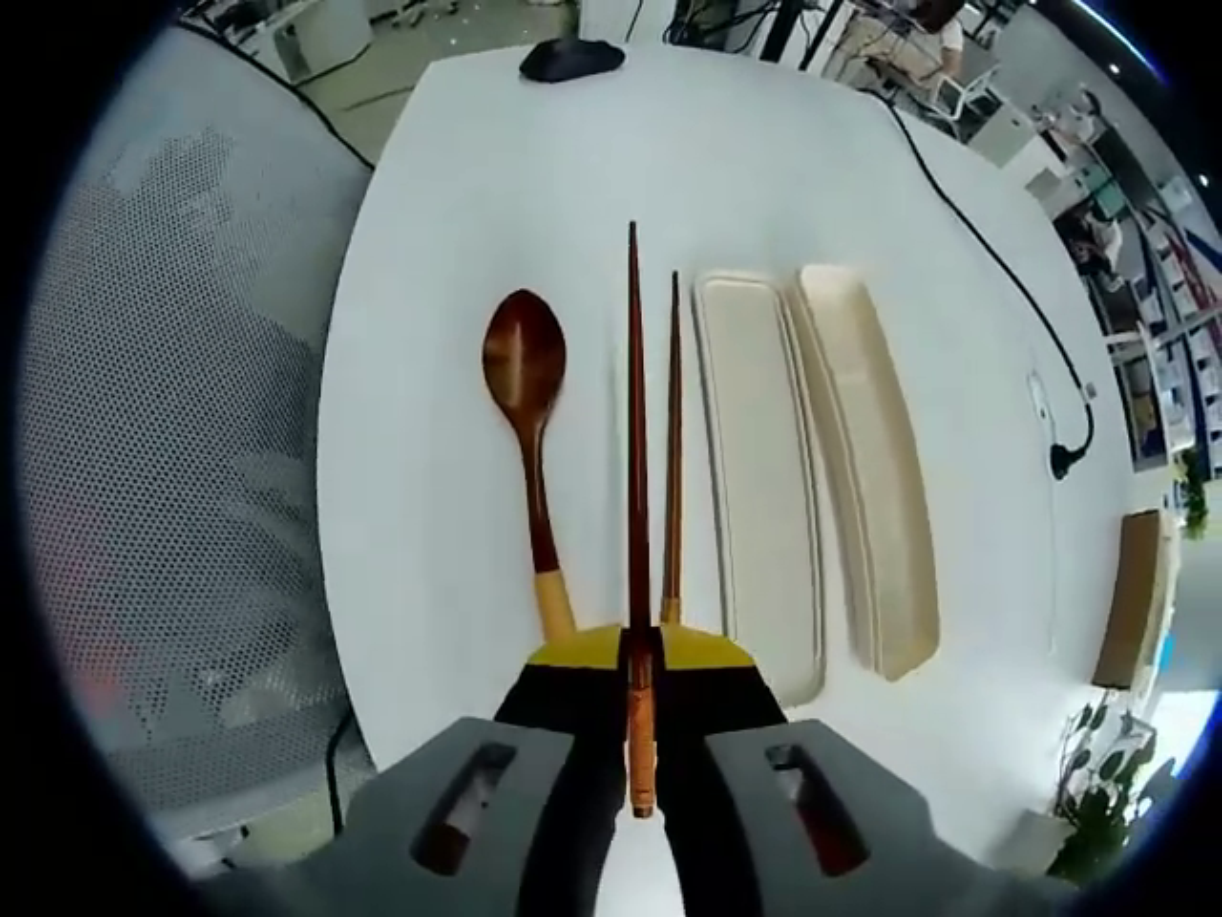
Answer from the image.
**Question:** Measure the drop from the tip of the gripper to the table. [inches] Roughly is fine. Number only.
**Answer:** 2

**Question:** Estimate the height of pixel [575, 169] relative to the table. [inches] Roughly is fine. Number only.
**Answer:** 0

